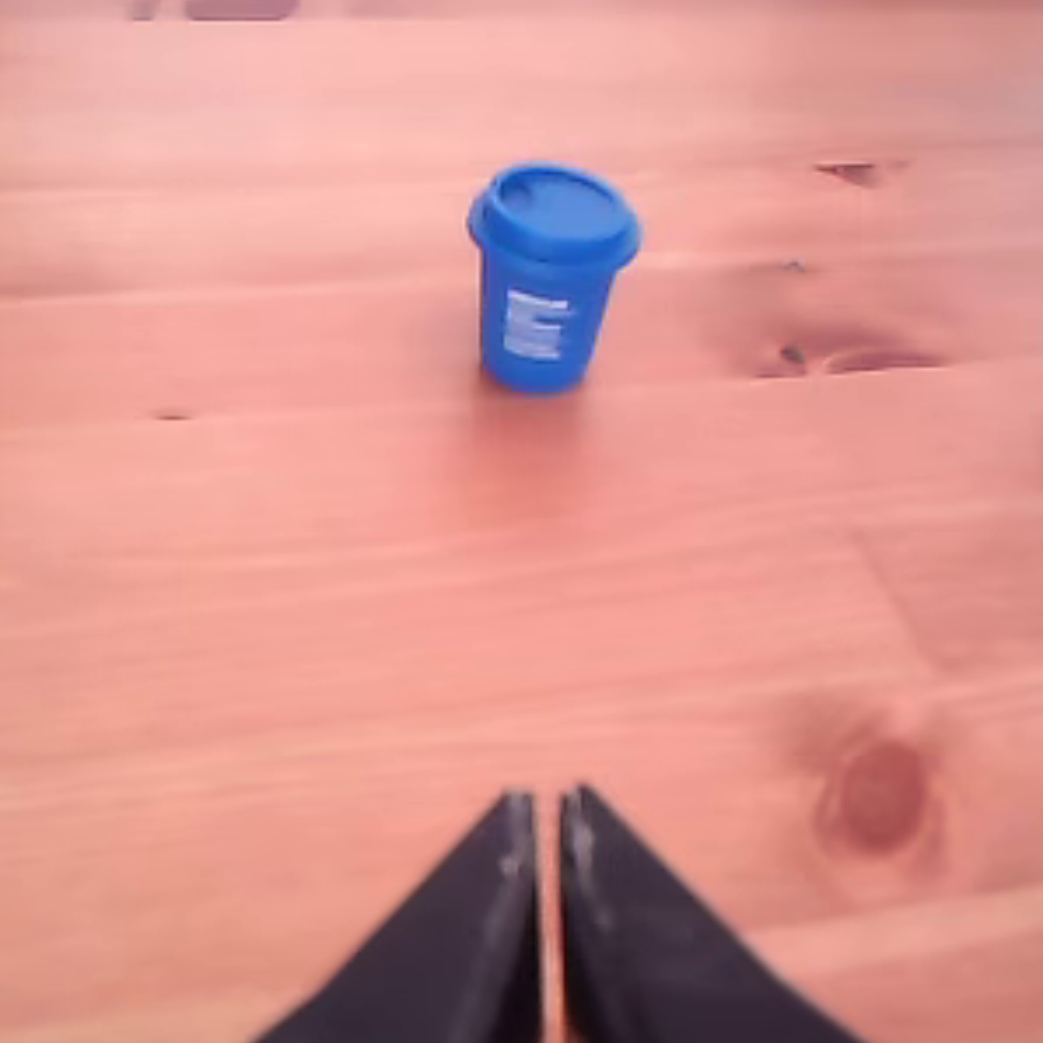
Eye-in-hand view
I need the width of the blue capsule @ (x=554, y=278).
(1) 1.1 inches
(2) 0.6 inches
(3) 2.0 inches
1
